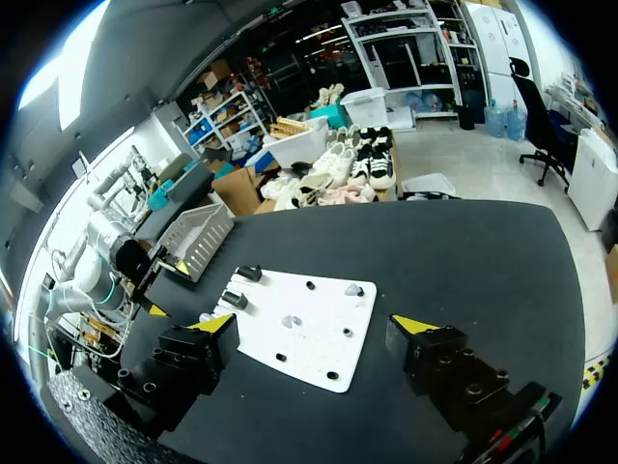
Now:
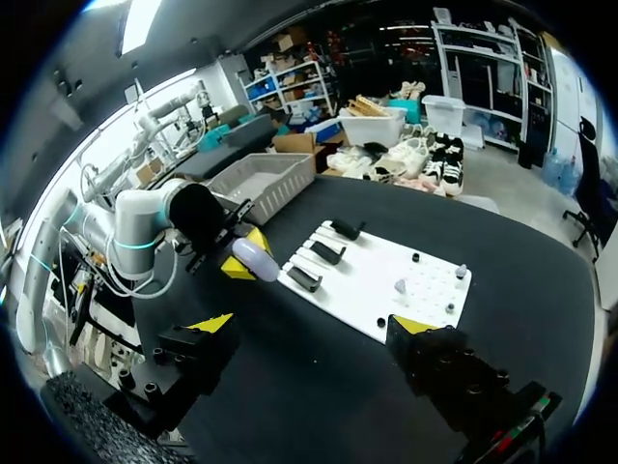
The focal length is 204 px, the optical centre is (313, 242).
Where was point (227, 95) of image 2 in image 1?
[169, 146]
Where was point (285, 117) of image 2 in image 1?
[227, 154]
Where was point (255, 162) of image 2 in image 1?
[188, 219]
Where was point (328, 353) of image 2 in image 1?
[249, 388]
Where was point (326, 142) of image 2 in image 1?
[266, 170]
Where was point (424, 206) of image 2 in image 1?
[326, 223]
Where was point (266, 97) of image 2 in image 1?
[206, 138]
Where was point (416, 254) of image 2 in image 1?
[309, 282]
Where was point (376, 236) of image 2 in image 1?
[276, 271]
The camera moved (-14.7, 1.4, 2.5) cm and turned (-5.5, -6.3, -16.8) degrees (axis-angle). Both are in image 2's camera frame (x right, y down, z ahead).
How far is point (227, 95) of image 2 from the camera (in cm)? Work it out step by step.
Match in image 1: (169, 146)
Lens distortion: too large to triangulate
Depth by eye: about 360.0 cm
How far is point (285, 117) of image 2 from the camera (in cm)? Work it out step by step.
Match in image 1: (227, 154)
Lens distortion: too large to triangulate
Depth by eye: about 329.3 cm
